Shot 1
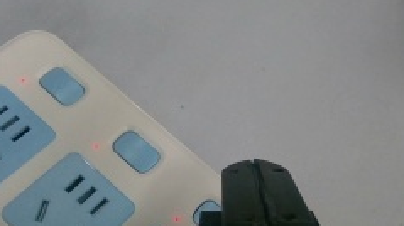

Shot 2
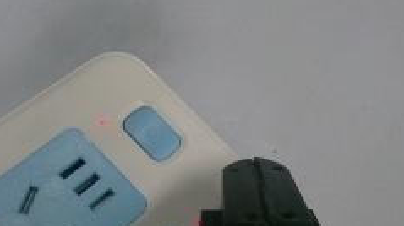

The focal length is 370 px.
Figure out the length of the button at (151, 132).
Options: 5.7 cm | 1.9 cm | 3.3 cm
1.9 cm

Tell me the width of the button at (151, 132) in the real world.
1.2 cm

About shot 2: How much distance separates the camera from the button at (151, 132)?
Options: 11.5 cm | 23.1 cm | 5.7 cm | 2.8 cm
11.5 cm

